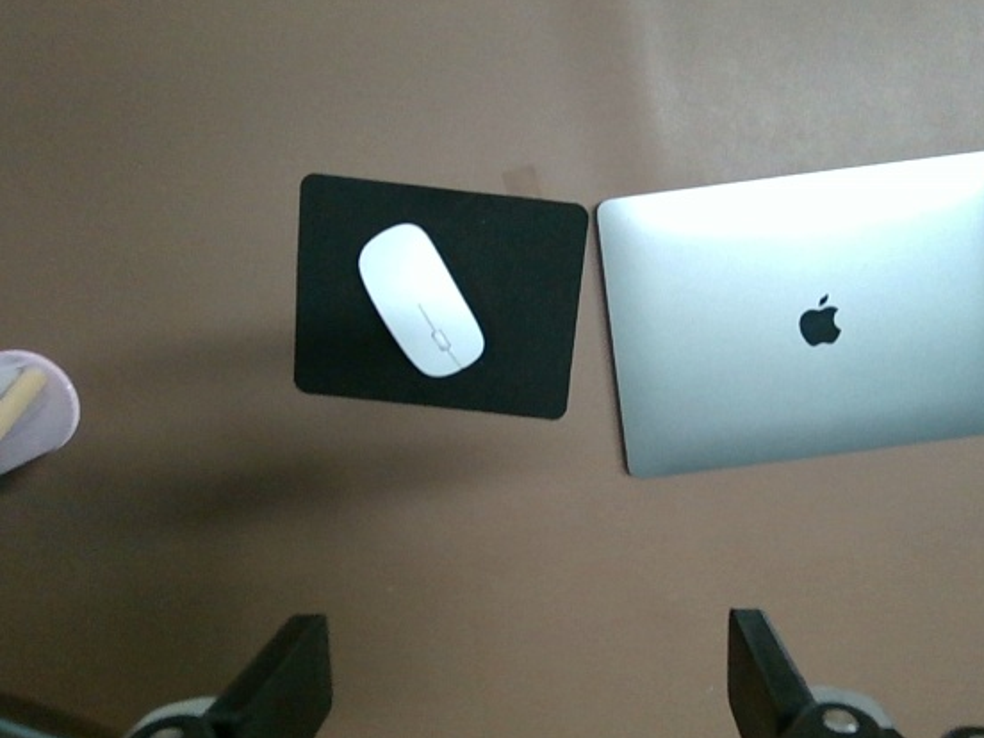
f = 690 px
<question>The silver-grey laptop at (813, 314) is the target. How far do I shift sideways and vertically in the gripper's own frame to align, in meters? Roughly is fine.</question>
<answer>Move 0.18 m right and 0.07 m up.</answer>
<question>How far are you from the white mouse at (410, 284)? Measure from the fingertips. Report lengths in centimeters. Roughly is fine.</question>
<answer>Around 35 cm, I'd say.</answer>
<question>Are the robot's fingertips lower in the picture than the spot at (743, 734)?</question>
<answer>No.</answer>
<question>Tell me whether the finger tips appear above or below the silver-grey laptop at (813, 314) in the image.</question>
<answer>The finger tips appear below the silver-grey laptop at (813, 314) in the image.</answer>
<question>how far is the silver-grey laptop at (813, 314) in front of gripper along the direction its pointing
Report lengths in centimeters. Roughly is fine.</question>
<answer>Close to 35 cm.</answer>
